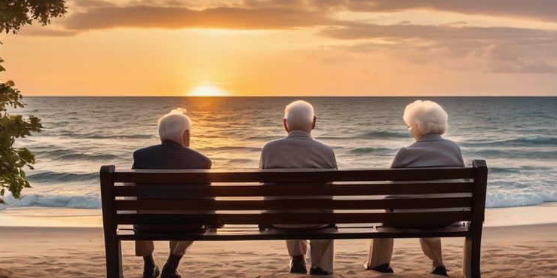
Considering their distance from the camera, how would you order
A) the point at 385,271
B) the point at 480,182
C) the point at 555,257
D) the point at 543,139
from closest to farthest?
1. the point at 480,182
2. the point at 385,271
3. the point at 555,257
4. the point at 543,139

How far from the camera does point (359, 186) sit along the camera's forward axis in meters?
4.80

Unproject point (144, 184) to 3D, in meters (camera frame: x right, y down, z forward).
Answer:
(-0.95, 0.32, 4.94)

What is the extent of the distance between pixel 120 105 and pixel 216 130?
126 feet

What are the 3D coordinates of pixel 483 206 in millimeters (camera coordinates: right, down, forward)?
(1489, 493, 4921)

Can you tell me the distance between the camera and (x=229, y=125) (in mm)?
49972

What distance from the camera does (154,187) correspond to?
5137mm

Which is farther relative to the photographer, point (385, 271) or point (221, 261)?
point (221, 261)

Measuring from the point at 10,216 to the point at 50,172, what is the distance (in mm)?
10634

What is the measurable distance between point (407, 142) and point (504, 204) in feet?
70.2

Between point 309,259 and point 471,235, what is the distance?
4.76 ft

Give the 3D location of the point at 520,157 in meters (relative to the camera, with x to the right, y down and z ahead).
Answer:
(10.27, 0.80, 28.71)

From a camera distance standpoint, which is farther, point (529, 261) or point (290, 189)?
point (529, 261)

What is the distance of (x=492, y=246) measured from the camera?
814cm

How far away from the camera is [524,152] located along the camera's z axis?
30.7 metres

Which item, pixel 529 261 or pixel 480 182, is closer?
pixel 480 182

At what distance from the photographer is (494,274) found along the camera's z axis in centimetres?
615

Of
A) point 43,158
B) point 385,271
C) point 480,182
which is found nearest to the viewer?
point 480,182

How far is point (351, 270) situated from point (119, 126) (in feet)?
137

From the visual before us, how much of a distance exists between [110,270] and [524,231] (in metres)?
7.12

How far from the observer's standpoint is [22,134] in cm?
566

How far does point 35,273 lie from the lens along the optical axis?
647 cm

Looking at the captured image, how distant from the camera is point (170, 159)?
550 cm
